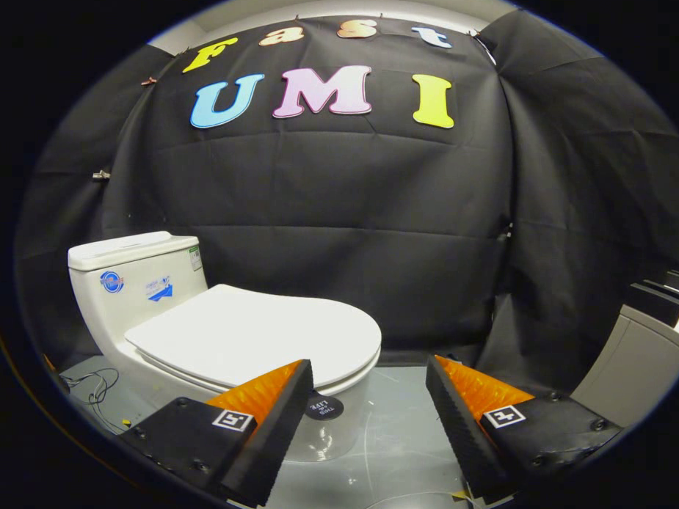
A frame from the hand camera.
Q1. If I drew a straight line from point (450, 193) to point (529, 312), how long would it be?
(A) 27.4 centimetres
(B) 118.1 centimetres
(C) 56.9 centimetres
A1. (C)

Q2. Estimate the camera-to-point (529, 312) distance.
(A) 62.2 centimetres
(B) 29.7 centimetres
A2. (A)

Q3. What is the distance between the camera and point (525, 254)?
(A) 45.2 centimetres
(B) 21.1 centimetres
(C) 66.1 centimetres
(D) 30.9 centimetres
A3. (C)

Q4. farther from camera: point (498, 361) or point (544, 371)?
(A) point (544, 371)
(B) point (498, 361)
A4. (B)

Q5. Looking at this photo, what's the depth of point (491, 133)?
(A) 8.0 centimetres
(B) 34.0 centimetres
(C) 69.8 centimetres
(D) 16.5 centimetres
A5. (C)

